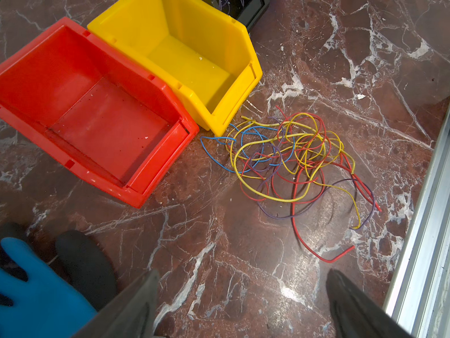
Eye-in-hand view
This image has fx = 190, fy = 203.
farther from the fingertips — the red bin at (86, 103) or the blue glove?
(a) the blue glove
(b) the red bin
(b)

Imagine someone sliding the yellow bin at (182, 38) over to the blue glove. Right or left, in the image?
(a) left
(b) right
(a)

Is the black plastic bin at (246, 11) situated within 60 centimeters of the tips of the gripper's fingers, straight-line?
(a) Yes
(b) No
(a)

